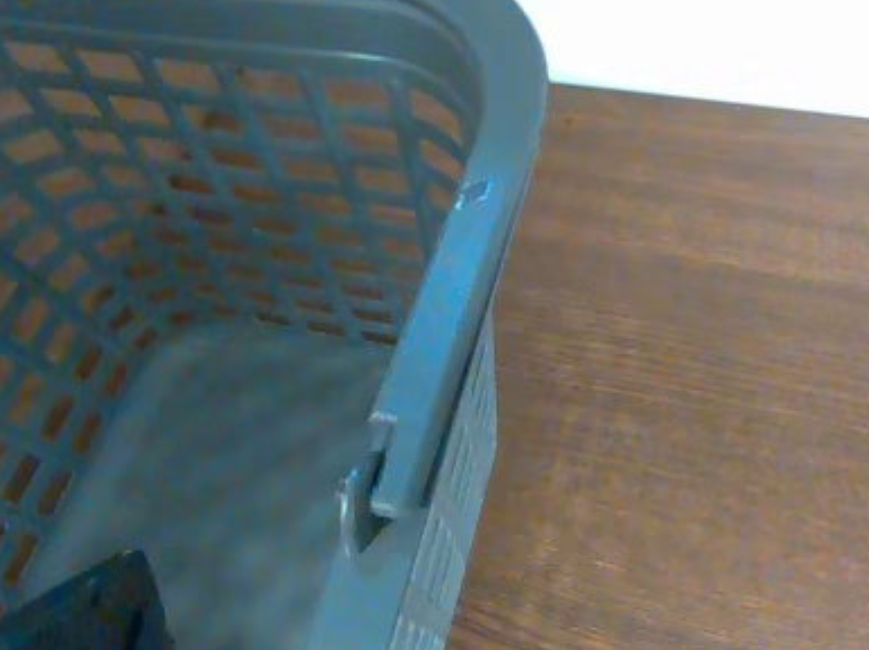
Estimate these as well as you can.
1. I want to know how far the grey basket at pixel 170,143 is from the camera. Use centimetres.
The camera is 34.8 cm from the grey basket at pixel 170,143.
2. Is the grey basket at pixel 170,143 left or right of the gripper, and by how much? Use centimetres.
Estimate: 16.9 cm left.
